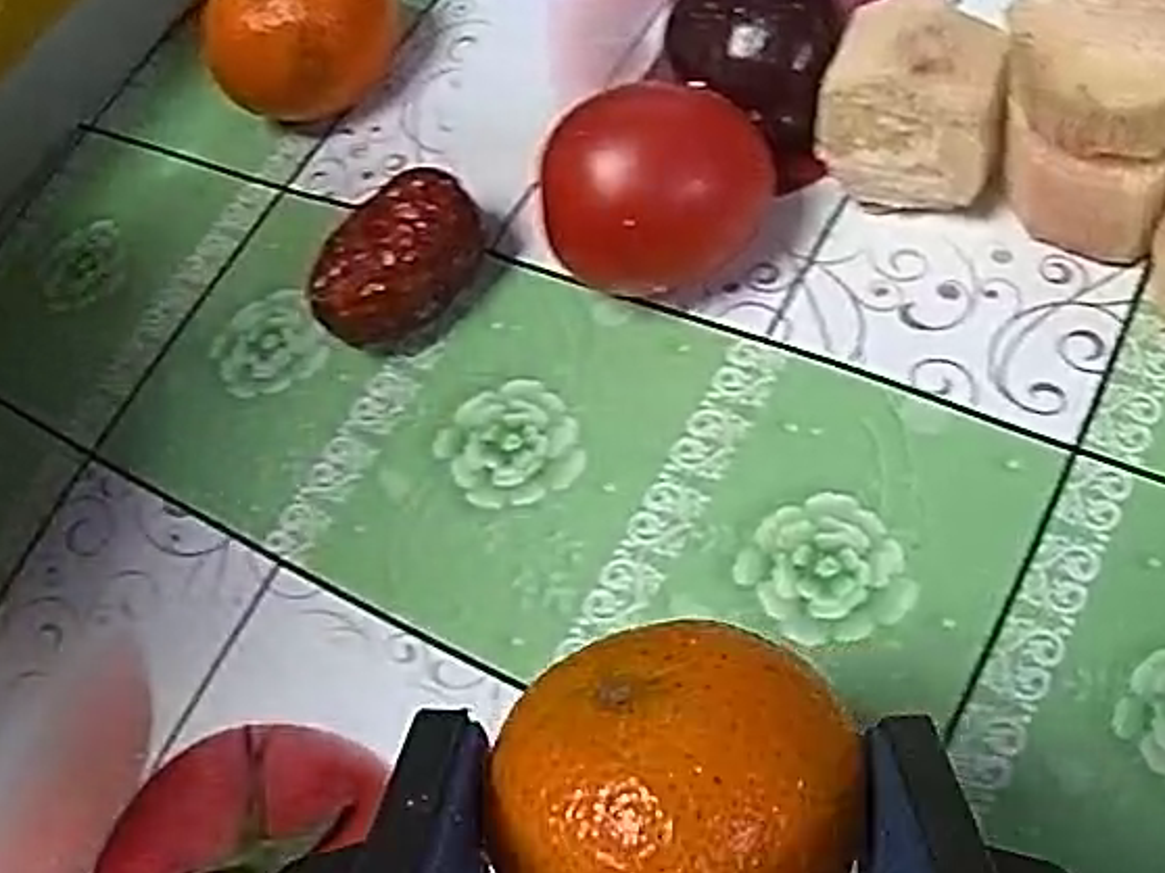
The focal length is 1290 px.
If the mandarin located at column 675, row 805 were picked up and set down right beside the red date located at column 393, row 255, would it have moved mostly toward the camera or away from the camera?
=> away from the camera
If I exchange the positions of the red date located at column 393, row 255 and the tomato located at column 658, row 189, which way does the tomato located at column 658, row 189 travel in this photo, left or right?
=> left
With two side-by-side cameras at this spot, which would have the smaller pixel offset between views: the mandarin located at column 675, row 805 or the dark cherry-coloured plum located at column 754, row 36?
=> the dark cherry-coloured plum
If a cover slid in from the right edge of the image, would the red date located at column 393, row 255 be hidden after or before the tomato located at column 658, row 189?
=> after
